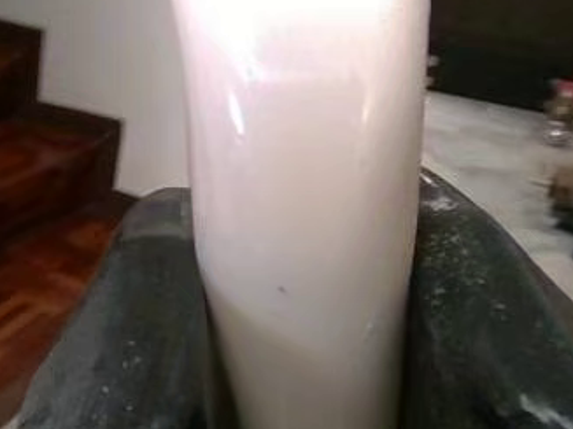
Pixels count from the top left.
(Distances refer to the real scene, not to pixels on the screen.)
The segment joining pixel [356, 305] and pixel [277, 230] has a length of 1.0 cm.
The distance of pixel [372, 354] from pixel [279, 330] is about 0.9 cm.
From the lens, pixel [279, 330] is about 6.4 cm away.
